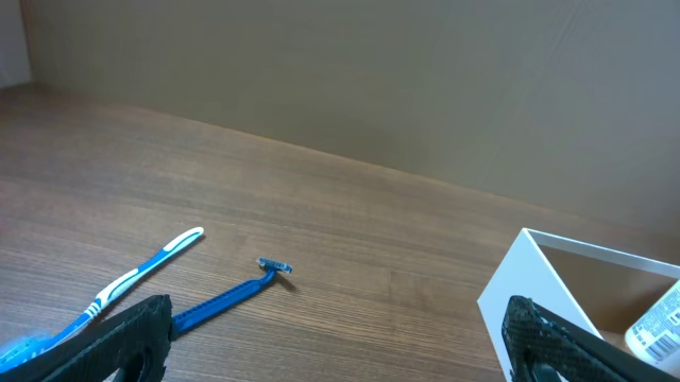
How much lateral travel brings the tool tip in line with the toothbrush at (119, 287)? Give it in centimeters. left 17.8
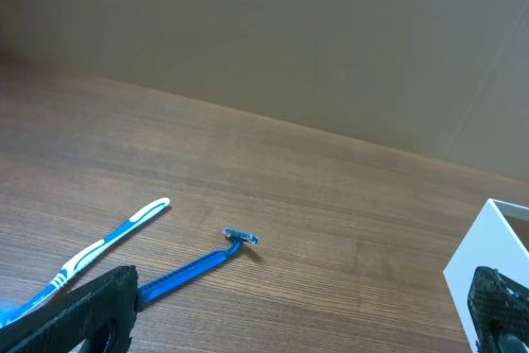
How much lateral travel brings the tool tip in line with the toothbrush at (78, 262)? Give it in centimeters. left 18.0
